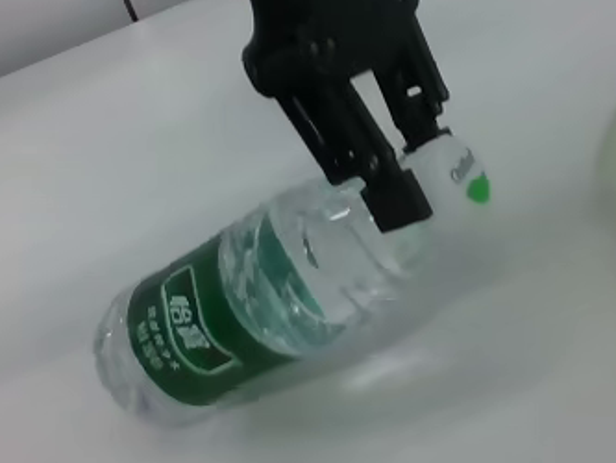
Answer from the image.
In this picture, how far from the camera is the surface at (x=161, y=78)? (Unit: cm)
About 75.4cm
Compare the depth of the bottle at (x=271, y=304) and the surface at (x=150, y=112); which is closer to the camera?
The bottle at (x=271, y=304)
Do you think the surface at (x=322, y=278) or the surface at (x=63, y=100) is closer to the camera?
The surface at (x=322, y=278)
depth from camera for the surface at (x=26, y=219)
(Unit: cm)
About 65.4cm
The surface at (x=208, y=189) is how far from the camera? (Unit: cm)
About 62.2cm
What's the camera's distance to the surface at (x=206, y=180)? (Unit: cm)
About 63.0cm
